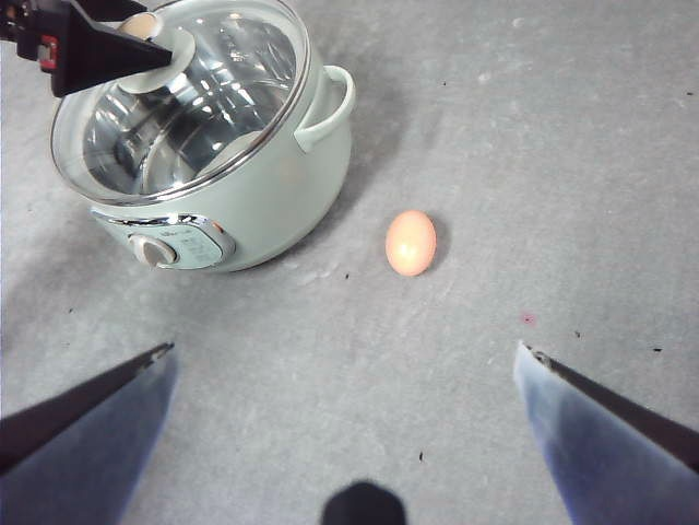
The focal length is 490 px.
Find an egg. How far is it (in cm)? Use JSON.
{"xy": [410, 243], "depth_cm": 40.1}
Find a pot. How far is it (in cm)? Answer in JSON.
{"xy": [251, 186], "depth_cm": 37.5}
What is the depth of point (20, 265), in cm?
56.2
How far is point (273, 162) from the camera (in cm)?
37.4
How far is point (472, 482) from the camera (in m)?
0.342
